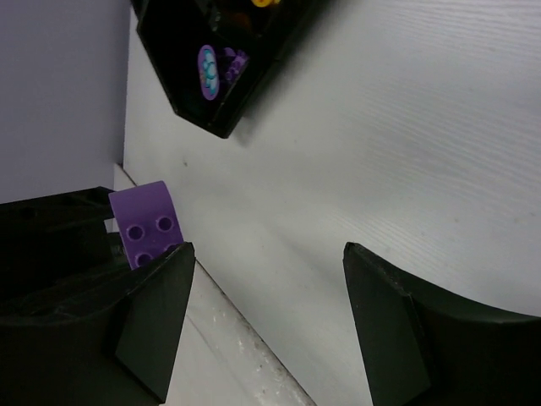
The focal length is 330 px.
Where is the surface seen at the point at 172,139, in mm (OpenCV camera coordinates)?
(-163, -106, 567)

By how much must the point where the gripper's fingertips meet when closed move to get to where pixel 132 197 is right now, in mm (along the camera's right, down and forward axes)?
(-74, -23, 33)

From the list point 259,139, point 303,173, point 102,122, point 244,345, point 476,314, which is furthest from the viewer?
point 102,122

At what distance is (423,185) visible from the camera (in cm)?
25.4

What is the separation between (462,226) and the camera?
0.777 ft

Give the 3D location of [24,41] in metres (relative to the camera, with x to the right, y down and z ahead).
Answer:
(-0.440, -0.289, 0.595)

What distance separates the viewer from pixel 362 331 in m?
0.120

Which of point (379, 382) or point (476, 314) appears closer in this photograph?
point (476, 314)

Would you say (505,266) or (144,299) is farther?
(505,266)

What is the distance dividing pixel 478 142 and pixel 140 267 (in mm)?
225

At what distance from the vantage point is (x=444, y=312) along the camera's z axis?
6.9 cm

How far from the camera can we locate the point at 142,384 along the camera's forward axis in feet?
0.300

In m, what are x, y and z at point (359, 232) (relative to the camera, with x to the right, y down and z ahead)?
(0.084, 0.028, 0.304)

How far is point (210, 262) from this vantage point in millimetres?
519

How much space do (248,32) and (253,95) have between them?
0.067 meters

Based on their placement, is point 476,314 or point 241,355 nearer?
point 476,314

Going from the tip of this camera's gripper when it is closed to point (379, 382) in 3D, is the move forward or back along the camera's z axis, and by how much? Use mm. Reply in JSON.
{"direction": "back", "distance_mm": 48}

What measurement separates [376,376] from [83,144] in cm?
80.2

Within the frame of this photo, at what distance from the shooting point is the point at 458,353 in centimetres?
5.8

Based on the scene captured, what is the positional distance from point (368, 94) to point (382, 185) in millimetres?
78

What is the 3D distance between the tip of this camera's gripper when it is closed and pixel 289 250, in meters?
0.233

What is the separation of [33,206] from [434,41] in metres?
0.294

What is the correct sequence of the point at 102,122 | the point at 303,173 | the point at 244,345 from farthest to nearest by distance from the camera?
the point at 102,122 > the point at 244,345 > the point at 303,173

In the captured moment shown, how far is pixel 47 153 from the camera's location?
2.324 feet

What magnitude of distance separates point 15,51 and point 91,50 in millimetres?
127

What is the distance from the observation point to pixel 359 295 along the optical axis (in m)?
0.122

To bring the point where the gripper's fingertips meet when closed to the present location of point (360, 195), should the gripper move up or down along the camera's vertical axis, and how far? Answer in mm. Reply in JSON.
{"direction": "up", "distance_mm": 26}
